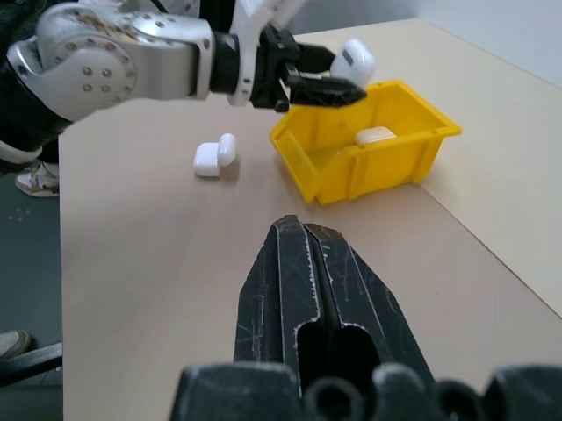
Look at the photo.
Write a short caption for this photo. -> Robot arm above a tabletop container
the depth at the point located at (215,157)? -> 405 mm
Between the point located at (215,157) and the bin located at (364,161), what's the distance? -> 171 mm
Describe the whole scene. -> A black gripper points forward over a pale tabletop. Across from it, a white and black robot arm holds a small white object near a yellow bin, which has another white object inside. More white pieces rest on the table to the left of the bin, and a shoe is visible on the floor beyond the table's edge.
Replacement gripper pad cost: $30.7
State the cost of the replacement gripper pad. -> $30.7
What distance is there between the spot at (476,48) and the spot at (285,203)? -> 628 mm
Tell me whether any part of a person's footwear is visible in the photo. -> Yes, a shoe can be seen on the floor at the left edge.
